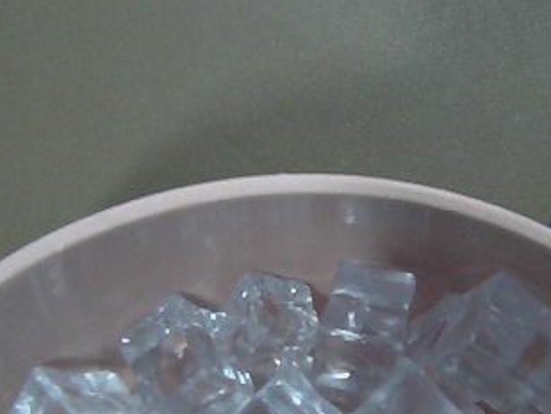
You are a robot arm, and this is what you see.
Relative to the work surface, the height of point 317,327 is 4.7 centimeters.
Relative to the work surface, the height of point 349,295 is 4.9 centimeters.
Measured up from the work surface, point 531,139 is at 0.0 centimeters.
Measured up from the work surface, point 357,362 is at 5.0 centimeters.
